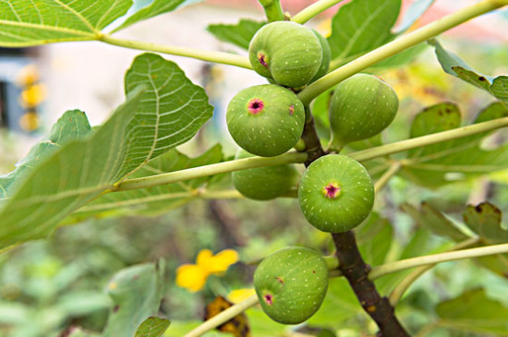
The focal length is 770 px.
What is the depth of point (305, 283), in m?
0.396
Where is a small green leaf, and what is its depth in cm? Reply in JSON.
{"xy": [134, 297], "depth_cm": 49.9}
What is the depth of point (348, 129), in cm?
41.4
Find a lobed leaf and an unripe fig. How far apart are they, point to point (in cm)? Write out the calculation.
Lobed leaf: at (156, 193), depth ≈ 49.7 cm
Unripe fig: at (291, 284), depth ≈ 39.4 cm
Difference in the image plane ≈ 9.3 cm
Depth difference = 49.7 − 39.4 = 10.3 cm
Straight-line distance = √(difference in the image plane² + depth difference²) = √(9.3² + 10.3²) = 13.9 cm
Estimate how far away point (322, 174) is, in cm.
38.3
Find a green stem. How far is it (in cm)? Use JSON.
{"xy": [210, 171], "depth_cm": 40.0}
